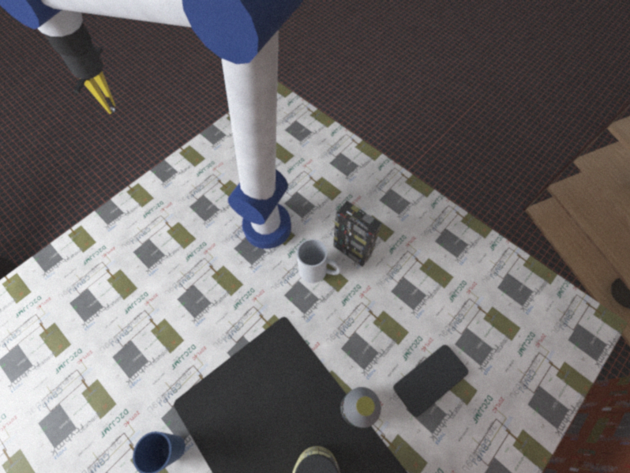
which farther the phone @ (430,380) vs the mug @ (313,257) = the mug
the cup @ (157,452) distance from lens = 714 mm
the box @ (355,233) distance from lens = 787 mm
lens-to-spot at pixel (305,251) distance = 863 mm
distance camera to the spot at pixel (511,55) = 2177 mm
